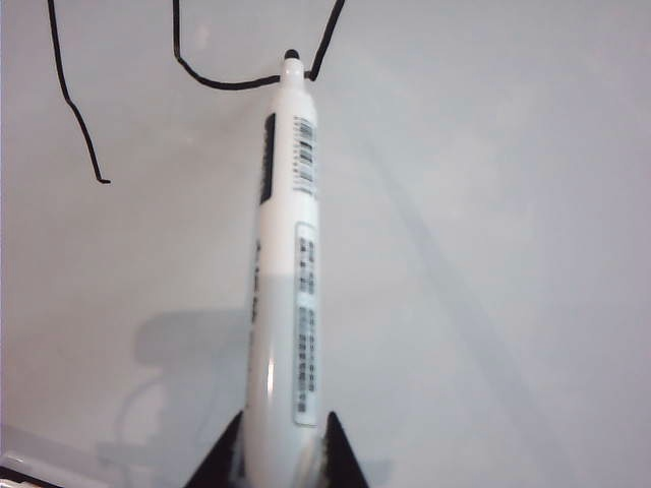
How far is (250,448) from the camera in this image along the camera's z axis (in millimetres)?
85

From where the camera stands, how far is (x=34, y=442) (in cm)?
37.9

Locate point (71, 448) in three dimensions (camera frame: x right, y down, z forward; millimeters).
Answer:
(-205, 163, 367)

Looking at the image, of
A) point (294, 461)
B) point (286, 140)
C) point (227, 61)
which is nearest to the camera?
point (294, 461)

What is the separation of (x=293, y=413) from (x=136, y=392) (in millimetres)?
287

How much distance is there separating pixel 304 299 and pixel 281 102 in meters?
0.060

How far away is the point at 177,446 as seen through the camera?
1.092ft

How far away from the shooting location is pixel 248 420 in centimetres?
9.1

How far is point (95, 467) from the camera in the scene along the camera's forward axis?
0.372 meters

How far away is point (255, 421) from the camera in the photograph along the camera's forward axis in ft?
0.294

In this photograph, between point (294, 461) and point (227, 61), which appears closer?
point (294, 461)

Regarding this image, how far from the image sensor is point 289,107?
12.9 cm

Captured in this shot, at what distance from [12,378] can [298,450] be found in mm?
363

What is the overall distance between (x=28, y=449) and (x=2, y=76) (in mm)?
327

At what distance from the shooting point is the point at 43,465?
1.301 ft

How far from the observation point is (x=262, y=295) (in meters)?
0.102

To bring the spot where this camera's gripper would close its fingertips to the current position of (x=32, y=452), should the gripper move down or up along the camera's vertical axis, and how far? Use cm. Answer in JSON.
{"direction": "down", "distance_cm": 14.1}

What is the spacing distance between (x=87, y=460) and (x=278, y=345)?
1.188 feet

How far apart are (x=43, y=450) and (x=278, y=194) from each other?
1.301ft

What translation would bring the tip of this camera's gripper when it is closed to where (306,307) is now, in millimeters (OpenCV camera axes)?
(3, -23, 6)

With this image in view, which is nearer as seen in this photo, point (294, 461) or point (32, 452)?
point (294, 461)

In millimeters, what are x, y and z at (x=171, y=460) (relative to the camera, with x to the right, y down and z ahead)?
(-117, 159, 339)

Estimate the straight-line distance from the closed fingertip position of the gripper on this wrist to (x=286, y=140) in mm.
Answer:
70

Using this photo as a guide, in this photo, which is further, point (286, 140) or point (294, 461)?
point (286, 140)

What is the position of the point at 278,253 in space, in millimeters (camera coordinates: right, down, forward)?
(-12, 3, 105)

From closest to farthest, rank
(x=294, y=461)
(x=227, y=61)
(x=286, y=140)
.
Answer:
(x=294, y=461)
(x=286, y=140)
(x=227, y=61)
